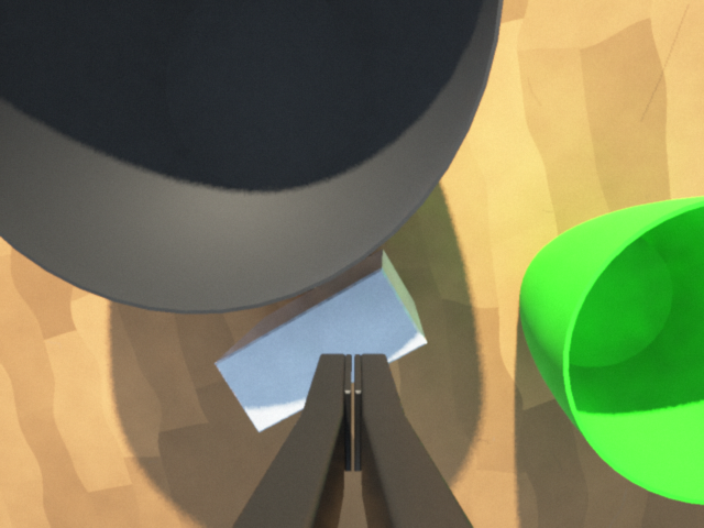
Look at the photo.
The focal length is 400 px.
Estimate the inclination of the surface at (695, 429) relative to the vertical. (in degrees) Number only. 7
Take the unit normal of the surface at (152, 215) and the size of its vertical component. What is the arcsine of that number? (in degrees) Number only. 31
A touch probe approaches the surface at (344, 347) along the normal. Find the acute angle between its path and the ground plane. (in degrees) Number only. 90
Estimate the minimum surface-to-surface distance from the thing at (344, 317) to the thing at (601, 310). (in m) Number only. 0.037
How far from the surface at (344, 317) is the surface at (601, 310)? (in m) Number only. 0.124
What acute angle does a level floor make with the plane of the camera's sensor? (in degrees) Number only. 9
